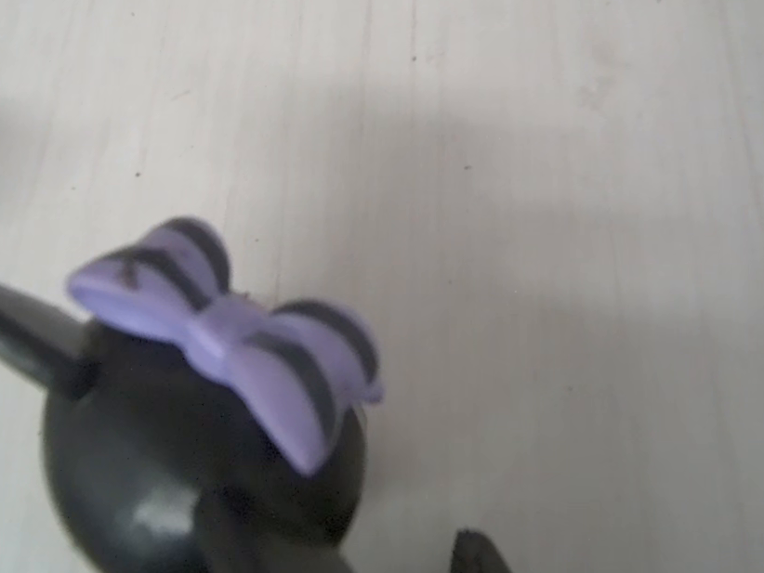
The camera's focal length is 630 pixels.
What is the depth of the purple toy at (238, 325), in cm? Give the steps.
Physical span ~ 2.7 cm
Endpoints: (133, 246), (349, 410)
Span in the image = sqrt((349 - 133)**2 + (410 - 246)**2) = 271 px
Depth = focal length * physical span / span in the image = 630 * 2.7 / 271 = 6.3 cm
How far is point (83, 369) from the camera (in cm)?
6.3
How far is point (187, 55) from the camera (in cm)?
14.2
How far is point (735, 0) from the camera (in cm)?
12.8
